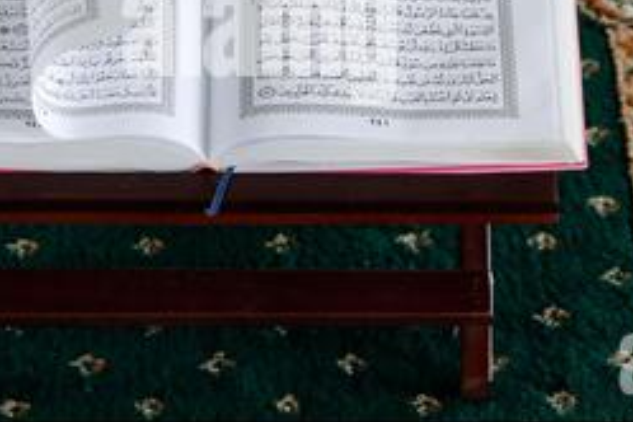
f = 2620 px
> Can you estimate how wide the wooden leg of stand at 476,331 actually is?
roughly 1.7 cm
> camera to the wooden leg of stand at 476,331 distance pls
130.4 cm, roughly.
